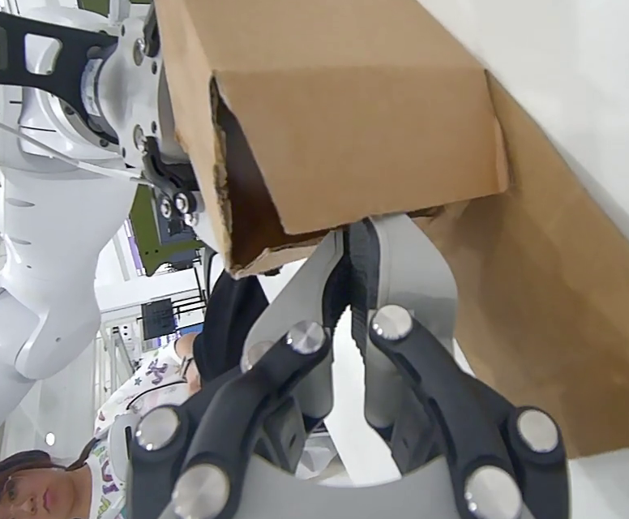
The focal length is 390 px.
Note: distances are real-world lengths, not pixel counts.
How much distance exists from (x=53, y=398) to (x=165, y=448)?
5927 mm

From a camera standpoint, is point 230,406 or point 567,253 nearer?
point 230,406

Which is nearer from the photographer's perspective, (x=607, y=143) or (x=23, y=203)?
(x=607, y=143)

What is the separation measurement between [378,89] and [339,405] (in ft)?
1.011

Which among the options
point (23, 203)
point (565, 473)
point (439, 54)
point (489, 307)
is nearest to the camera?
point (565, 473)

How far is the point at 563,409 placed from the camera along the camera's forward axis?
110 mm

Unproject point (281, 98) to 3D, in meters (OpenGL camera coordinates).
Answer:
(-0.009, 0.041, -0.095)

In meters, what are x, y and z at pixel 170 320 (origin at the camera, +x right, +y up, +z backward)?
(-1.683, -0.689, -4.850)

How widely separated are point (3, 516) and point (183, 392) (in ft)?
1.236

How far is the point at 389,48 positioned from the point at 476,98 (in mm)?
30

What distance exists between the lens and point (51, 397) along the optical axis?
4938 mm

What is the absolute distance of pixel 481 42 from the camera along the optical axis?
10.2cm

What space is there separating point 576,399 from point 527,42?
10.2 centimetres

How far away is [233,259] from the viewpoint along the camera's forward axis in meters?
0.138

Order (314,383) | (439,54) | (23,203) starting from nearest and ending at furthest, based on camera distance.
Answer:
(314,383) < (439,54) < (23,203)

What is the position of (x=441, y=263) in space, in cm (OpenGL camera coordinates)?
(3.1, -0.1, -9.4)

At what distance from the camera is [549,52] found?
0.272 feet

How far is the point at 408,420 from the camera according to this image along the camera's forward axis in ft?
0.274

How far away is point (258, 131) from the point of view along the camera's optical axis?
0.095 m

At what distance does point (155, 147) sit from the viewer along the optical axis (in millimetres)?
180

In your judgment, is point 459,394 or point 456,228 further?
point 456,228

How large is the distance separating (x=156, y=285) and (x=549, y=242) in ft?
18.271

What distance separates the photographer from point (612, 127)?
7.4 cm
